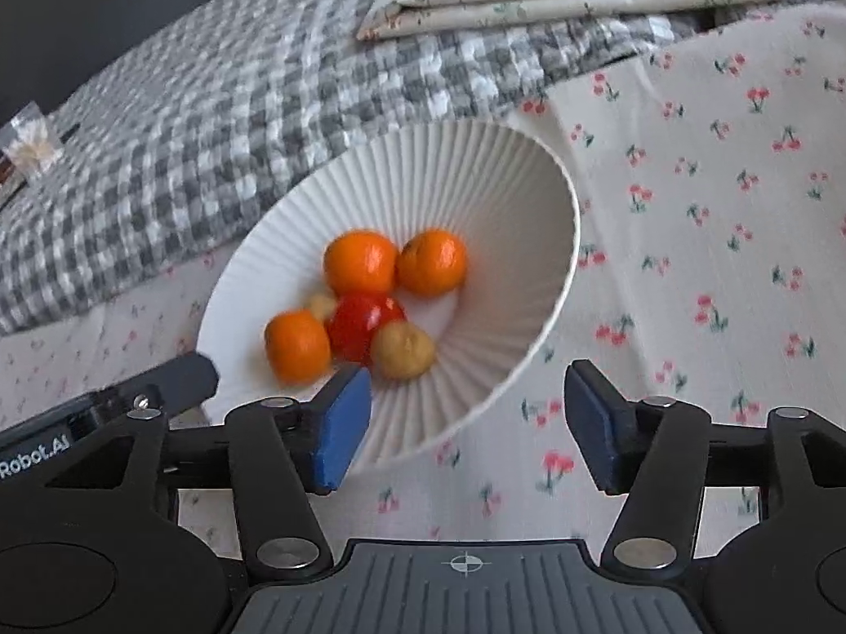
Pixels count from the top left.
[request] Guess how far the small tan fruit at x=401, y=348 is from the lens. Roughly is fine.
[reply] roughly 260 millimetres
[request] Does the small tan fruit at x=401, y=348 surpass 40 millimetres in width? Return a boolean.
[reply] false
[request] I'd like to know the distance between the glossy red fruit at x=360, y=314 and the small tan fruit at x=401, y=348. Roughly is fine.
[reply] roughly 33 millimetres
